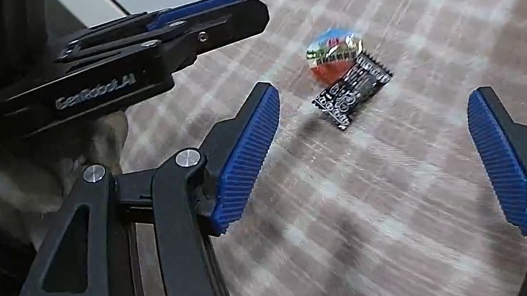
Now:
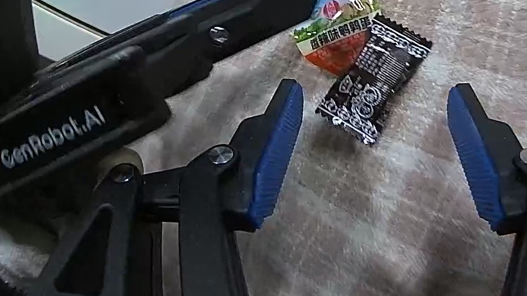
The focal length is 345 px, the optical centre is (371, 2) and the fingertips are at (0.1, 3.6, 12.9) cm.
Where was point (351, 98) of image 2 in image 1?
[336, 98]
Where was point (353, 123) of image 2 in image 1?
[334, 114]
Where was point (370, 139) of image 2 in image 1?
[342, 126]
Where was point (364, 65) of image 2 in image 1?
[348, 79]
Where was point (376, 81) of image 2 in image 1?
[354, 90]
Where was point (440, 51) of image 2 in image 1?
[397, 79]
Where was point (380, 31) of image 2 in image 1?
[361, 61]
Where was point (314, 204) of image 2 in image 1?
[296, 166]
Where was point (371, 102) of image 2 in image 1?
[348, 102]
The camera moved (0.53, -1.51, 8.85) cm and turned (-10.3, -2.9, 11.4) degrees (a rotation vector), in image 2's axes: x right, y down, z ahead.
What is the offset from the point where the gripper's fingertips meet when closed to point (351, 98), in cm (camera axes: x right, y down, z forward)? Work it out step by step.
In image 1: (336, 98)
Lens distortion: small
Corrected for the turn = (336, 98) rotated by (10.3, 2.9, -11.4) degrees = (367, 37)
Parallax in y = 37 - 98 = -61 px
Pixels from centre = 37 - 2 = 35 px
Depth = (focal length * move down - pixels from centre * move ahead) / parallax = (345 * (-1.51) - 35 * 8.85) / (-61) = (-520.95 - 309.75) / (-61) = -830.7 / (-61) = 13.6 cm
Right of the camera = (x - centre x) * depth / focal length = (351 - 371) * 13.6 / 345 = -0.8 cm
Down from the camera = (y - centre y) * depth / focal length = (98 - 2) * 13.6 / 345 = 3.8 cm
Offset = (right, down, depth) - fingertips = (-0.8, 3.8, 13.6) - (0.1, 3.6, 12.9) = (-0.9, 0.2, 0.7) cm
Would closing now pinch that exact spot? maybe
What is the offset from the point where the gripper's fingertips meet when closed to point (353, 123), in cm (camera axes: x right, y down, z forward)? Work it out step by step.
In image 1: (334, 114)
Lens distortion: small
Corrected for the turn = (334, 114) rotated by (10.3, 2.9, -11.4) degrees = (369, 52)
Parallax in y = 52 - 123 = -71 px
Pixels from centre = 52 - 2 = 50 px
Depth = (focal length * move down - pixels from centre * move ahead) / parallax = (345 * (-1.51) - 50 * 8.85) / (-71) = (-520.95 - 442.5) / (-71) = -963.45 / (-71) = 13.6 cm
Right of the camera ~ -0.7 cm
Down from the camera ~ 5.0 cm
Offset = (right, down, depth) - fingertips = (-0.7, 5.0, 13.6) - (0.1, 3.6, 12.9) = (-0.8, 1.4, 0.7) cm
Would closing now pinch that exact spot? maybe
